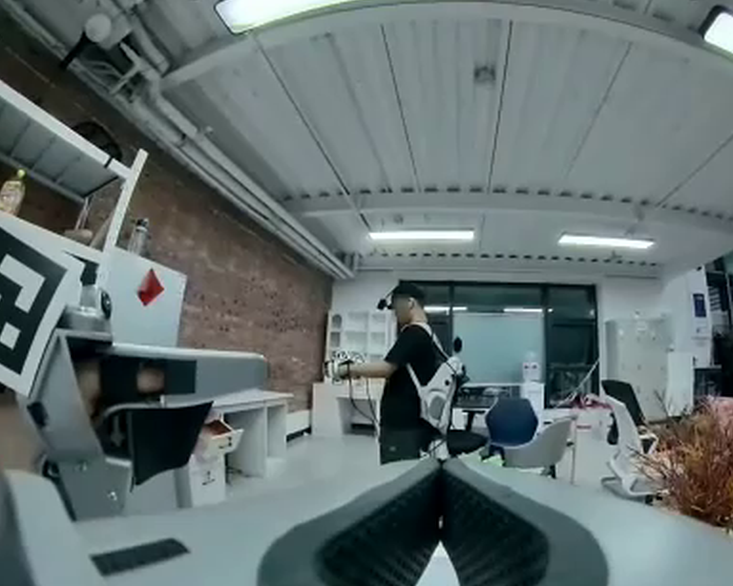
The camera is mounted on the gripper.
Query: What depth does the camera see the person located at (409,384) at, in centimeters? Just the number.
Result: 142.2
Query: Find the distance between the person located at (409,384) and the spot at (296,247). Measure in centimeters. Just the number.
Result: 284.7
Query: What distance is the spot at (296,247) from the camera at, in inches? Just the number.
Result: 150.4
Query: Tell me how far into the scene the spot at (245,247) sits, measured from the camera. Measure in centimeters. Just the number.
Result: 308.4
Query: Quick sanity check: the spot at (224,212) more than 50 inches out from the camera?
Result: Yes
